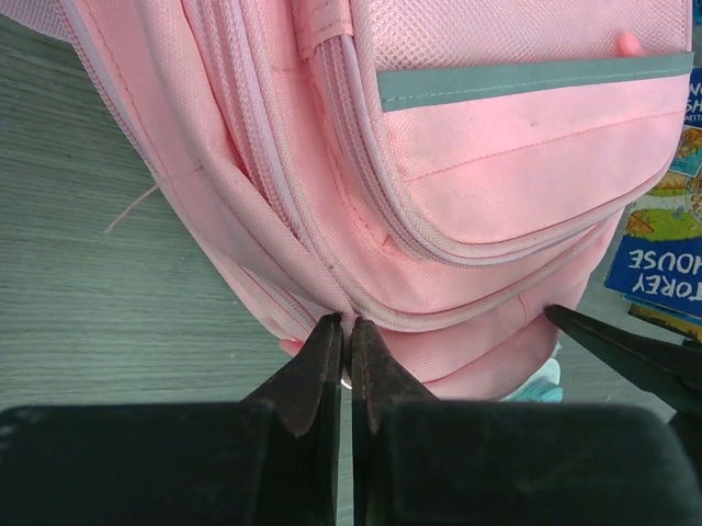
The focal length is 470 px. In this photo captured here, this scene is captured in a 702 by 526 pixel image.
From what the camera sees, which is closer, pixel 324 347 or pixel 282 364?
pixel 324 347

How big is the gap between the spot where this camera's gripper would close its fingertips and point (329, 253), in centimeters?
2.9

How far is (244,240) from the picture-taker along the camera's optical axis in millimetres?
131

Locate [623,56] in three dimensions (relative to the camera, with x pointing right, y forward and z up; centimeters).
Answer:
(11.9, 20.4, 9.0)

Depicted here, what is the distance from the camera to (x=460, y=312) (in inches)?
7.00

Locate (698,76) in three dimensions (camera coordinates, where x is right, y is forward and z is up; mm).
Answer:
(281, 379, 151)

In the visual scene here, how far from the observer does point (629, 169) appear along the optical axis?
0.206 meters

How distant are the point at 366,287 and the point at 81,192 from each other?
0.434ft

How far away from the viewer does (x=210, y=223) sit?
0.453ft

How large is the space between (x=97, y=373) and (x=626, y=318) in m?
0.484

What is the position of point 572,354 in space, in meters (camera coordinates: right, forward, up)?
(0.209, 0.446, -0.087)

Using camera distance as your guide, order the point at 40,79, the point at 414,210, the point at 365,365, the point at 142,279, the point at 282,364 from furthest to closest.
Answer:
the point at 282,364 > the point at 142,279 > the point at 40,79 > the point at 414,210 > the point at 365,365

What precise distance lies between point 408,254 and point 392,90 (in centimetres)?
5.0

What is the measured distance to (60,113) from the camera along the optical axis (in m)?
0.183

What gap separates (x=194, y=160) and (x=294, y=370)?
6.3 centimetres

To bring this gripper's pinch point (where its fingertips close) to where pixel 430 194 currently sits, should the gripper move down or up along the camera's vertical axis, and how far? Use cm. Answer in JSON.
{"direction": "up", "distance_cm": 4.0}

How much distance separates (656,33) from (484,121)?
0.420 feet

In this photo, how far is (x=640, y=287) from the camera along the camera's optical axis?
421 millimetres

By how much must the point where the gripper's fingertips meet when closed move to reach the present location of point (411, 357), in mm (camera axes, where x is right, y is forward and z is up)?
(25, 26, -16)

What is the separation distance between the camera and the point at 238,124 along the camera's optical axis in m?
0.111

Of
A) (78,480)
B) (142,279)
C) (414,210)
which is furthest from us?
(142,279)

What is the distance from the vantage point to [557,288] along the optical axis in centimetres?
22.7

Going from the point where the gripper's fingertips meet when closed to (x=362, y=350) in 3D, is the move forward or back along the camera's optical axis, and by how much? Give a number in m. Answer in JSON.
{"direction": "back", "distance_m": 0.043}

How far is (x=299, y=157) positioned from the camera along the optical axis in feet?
0.394

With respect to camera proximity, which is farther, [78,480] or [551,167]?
[551,167]

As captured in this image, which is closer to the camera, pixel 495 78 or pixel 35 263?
pixel 495 78
